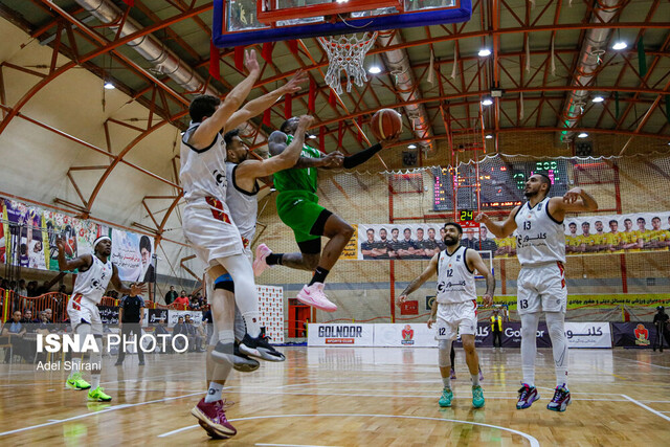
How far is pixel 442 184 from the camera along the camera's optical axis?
918 inches

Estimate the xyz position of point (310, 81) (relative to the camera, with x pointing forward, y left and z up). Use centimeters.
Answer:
(1811, 77, 447)

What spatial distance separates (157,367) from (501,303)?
15.9m

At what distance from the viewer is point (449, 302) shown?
6.34 meters

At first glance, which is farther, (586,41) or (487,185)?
(487,185)

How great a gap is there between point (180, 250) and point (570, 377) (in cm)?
1808

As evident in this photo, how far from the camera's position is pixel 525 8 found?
16.9 meters

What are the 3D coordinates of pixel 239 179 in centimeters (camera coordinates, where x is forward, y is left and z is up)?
(444, 74, 34)

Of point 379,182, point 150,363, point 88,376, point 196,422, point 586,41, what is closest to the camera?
point 196,422

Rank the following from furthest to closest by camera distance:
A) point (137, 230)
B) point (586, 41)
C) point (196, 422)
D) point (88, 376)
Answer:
point (137, 230) > point (586, 41) > point (88, 376) > point (196, 422)

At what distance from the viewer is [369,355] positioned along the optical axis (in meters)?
16.2

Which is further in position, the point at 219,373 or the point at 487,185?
the point at 487,185

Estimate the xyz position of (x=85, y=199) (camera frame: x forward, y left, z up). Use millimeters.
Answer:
(18422, 7981, 770)

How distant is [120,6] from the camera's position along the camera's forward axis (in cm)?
1427

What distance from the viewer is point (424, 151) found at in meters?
27.0

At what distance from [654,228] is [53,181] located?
66.4 feet

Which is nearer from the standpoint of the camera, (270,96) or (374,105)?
(270,96)

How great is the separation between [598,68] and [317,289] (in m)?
17.0

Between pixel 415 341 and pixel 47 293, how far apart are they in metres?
12.2

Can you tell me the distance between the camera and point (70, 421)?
16.5ft

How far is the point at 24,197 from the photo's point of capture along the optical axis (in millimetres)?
16172

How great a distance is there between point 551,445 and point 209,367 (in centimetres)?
250

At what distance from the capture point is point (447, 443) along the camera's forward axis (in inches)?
154
